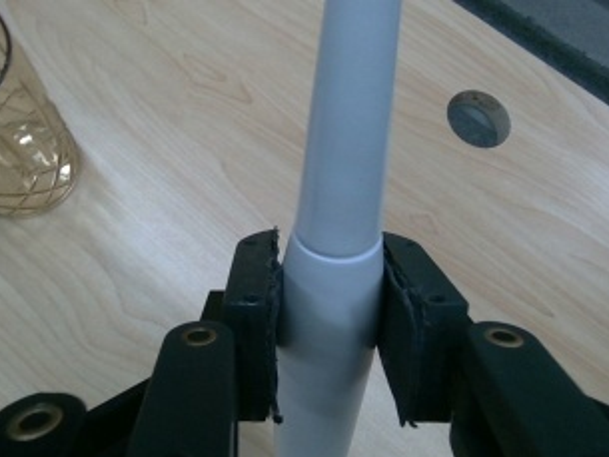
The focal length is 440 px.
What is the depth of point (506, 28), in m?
1.15
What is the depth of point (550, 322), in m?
0.28
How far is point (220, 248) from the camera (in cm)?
26.8
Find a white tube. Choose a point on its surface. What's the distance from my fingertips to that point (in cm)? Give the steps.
Where the fingertips would meet: at (321, 264), depth ≈ 11.2 cm
White tube: at (332, 256), depth ≈ 8.3 cm
Forward = object depth - fingertip depth = 8.3 - 11.2 = -2.9 cm
Right of the fingertips ≈ 0.0 cm
Down from the fingertips ≈ -0.3 cm
Straight-line distance = √(forward² + right² + down²) = √((-2.9)² + 0.0² + (-0.3)²) = 2.9 cm
